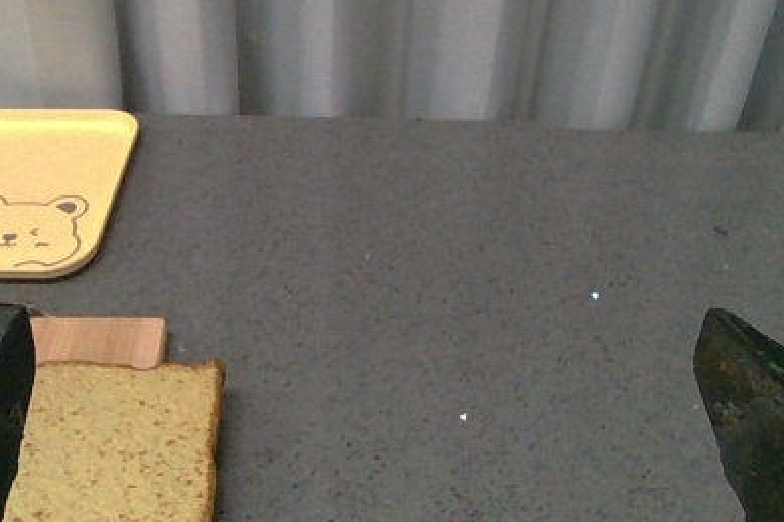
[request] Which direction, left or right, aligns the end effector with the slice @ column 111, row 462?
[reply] Left
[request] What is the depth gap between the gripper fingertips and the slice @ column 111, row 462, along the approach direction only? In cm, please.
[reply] 18.4cm
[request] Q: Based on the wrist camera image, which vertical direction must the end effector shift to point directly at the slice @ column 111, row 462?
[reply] Down
